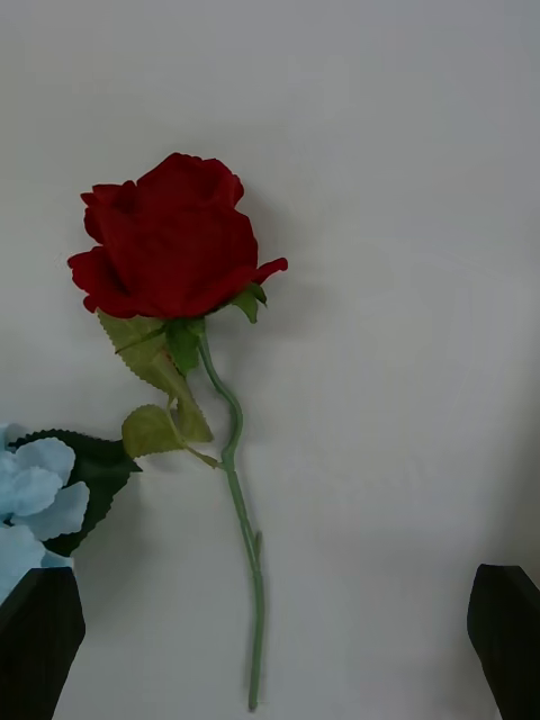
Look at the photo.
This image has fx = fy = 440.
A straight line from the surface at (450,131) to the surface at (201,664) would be three hundred thirty-one millimetres long.
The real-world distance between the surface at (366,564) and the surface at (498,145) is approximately two hundred twenty-two millimetres.
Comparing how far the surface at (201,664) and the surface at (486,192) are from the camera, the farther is the surface at (201,664).
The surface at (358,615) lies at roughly two hundred fifty-four millimetres from the camera.
